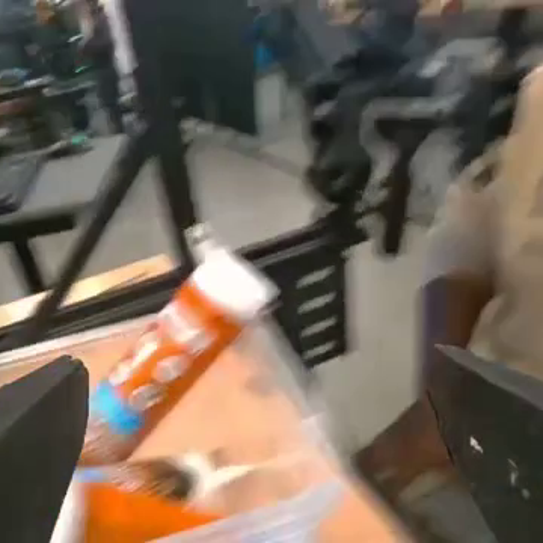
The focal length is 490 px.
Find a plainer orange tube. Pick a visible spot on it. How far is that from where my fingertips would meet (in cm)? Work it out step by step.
Where the fingertips would meet: pixel (254, 362), depth ~ 11.0 cm
Plainer orange tube: pixel (227, 293), depth ~ 28.5 cm
Forward = object depth - fingertip depth = 28.5 - 11.0 = 17.5 cm
Right of the fingertips ~ 0.0 cm
Down from the fingertips ~ -1.0 cm
Total distance = sqrt(forward**2 + right**2 + down**2) = sqrt(17.5**2 + 0.0**2 + (-1.0)**2) = 17.5 cm
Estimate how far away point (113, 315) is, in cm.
62.1
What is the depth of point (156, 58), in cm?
52.0
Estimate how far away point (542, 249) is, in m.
0.415
